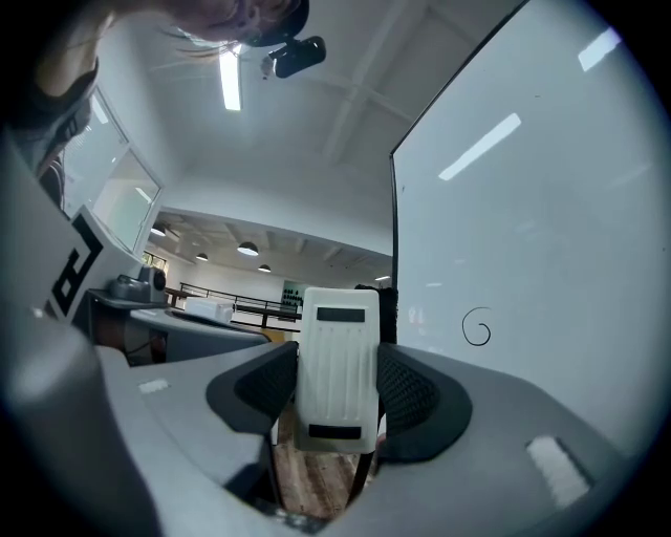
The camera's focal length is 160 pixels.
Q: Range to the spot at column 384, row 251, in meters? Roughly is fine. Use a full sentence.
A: The range from the camera to the spot at column 384, row 251 is 2.59m.
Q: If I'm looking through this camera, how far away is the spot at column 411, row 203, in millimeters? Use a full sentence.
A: The spot at column 411, row 203 lies at roughly 360mm from the camera.
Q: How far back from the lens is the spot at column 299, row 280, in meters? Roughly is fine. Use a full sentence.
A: From the lens, the spot at column 299, row 280 is about 4.10m away.
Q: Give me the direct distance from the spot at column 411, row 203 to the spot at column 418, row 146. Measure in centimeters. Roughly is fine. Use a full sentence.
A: distance from the spot at column 411, row 203 to the spot at column 418, row 146 is roughly 18cm
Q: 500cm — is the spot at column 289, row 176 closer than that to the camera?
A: yes
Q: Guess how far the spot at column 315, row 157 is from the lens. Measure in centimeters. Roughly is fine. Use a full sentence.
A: From where the picture was taken, the spot at column 315, row 157 is about 223cm away.
